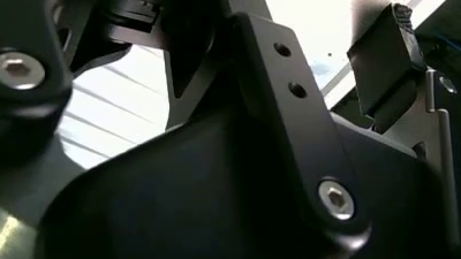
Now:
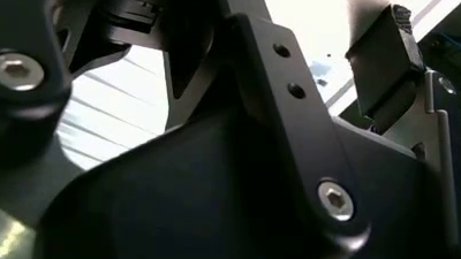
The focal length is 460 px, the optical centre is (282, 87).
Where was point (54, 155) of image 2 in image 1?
on the gripper
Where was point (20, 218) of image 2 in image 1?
on the gripper
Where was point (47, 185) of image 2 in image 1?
on the gripper
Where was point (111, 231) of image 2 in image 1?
on the gripper
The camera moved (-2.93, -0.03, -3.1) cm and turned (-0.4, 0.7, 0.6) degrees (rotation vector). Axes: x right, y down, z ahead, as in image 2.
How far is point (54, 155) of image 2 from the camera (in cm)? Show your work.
Same point in image 1: it moves with the camera, so can't triangulate
Depth ≈ 6.8 cm
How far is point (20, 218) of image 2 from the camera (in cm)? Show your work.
Same point in image 1: it moves with the camera, so can't triangulate
Depth ≈ 5.9 cm
